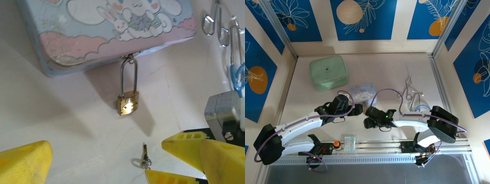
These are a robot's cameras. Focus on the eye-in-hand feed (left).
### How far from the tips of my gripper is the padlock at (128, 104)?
9.8 centimetres

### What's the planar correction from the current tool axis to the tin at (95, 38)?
2.2 centimetres left, then 5.9 centimetres up

